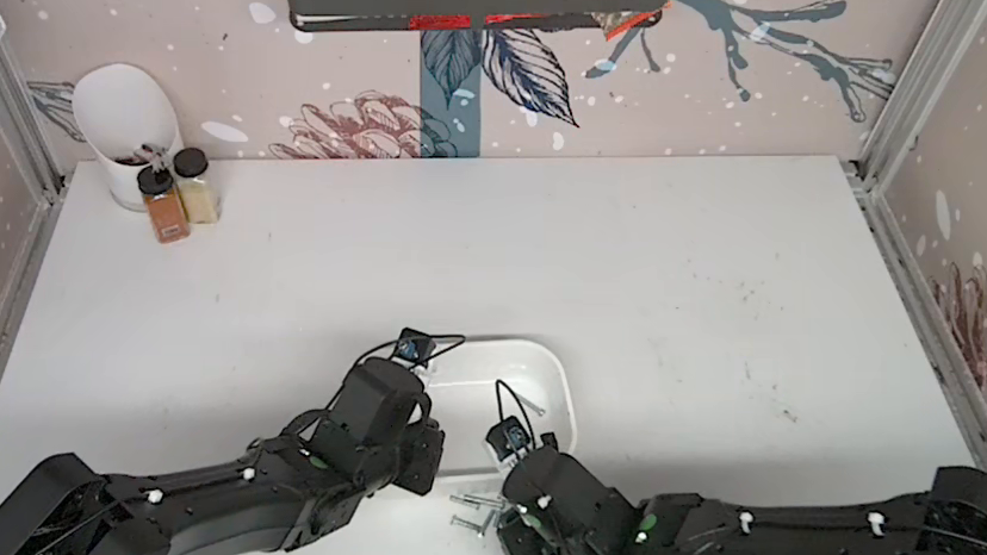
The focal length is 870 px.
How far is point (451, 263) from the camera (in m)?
1.14
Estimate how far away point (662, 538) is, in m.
0.64
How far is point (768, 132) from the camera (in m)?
1.24
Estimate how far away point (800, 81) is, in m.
1.20
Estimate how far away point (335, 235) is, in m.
1.17
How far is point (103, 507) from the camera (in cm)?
50.4
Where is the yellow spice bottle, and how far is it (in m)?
(194, 182), 1.121 m
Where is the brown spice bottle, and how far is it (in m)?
(169, 219), 1.129 m
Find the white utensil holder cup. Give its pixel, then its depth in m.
(124, 113), 1.129 m
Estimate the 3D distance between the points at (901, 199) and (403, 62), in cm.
74.7
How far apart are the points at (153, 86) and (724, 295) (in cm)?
78.5
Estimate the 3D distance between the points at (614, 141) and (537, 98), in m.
0.13
